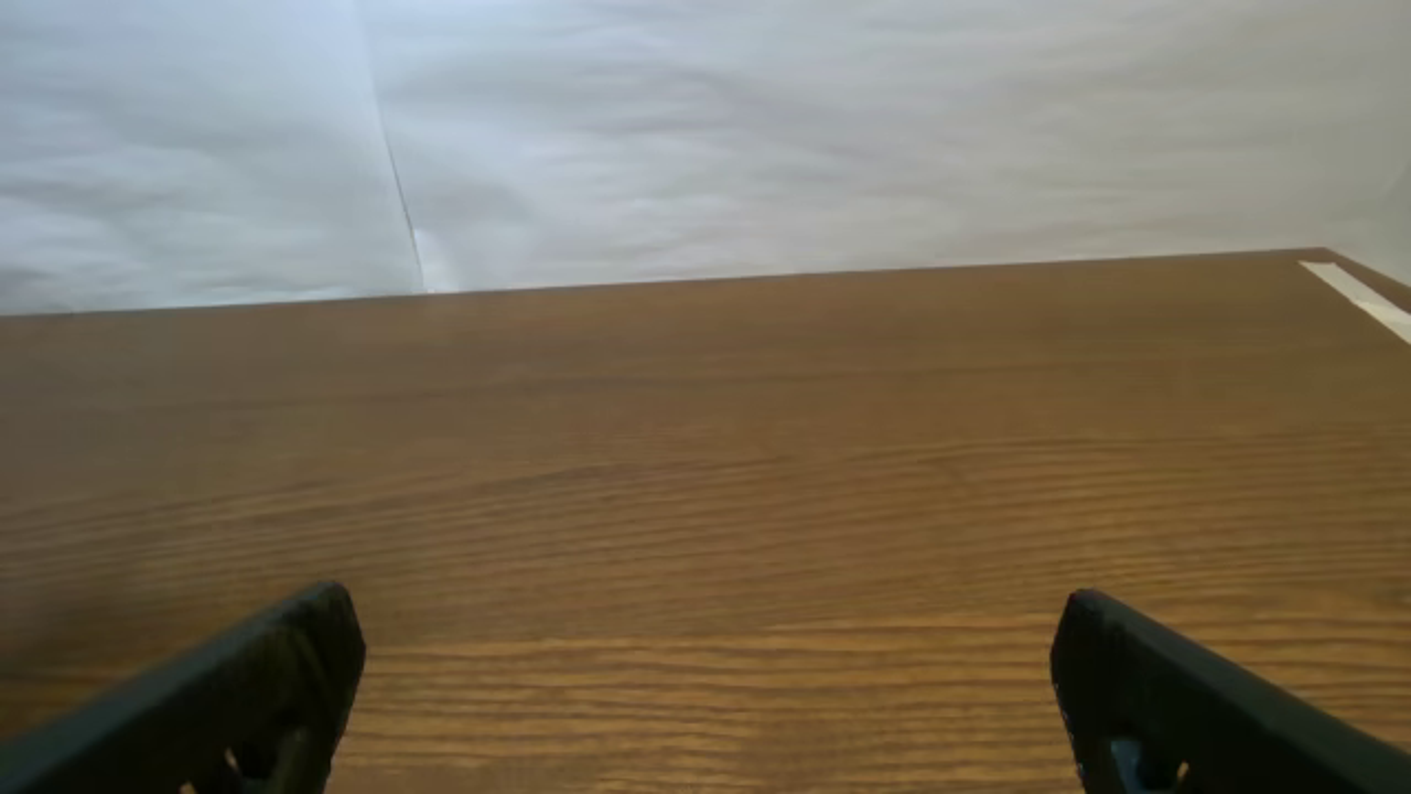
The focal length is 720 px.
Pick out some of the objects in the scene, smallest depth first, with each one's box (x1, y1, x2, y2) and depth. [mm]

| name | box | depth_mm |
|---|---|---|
| white tape strip | [1301, 262, 1411, 344] | 538 |
| white paper sheet | [0, 0, 419, 313] | 569 |
| white paper sheet | [366, 0, 1411, 289] | 576 |

